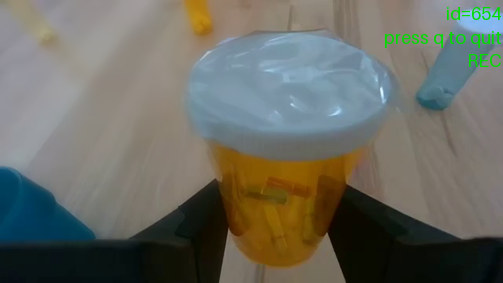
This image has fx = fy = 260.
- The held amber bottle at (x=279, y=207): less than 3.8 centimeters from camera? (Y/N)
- N
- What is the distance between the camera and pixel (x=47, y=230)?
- 11.2 centimeters
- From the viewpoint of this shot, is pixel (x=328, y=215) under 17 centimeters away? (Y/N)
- Y
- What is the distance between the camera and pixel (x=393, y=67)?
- 21.4 centimeters
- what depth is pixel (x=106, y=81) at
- 24.4 centimeters
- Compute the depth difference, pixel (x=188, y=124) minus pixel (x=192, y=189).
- 3.2 centimeters
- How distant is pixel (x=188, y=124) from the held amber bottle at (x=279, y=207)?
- 15.0 centimeters
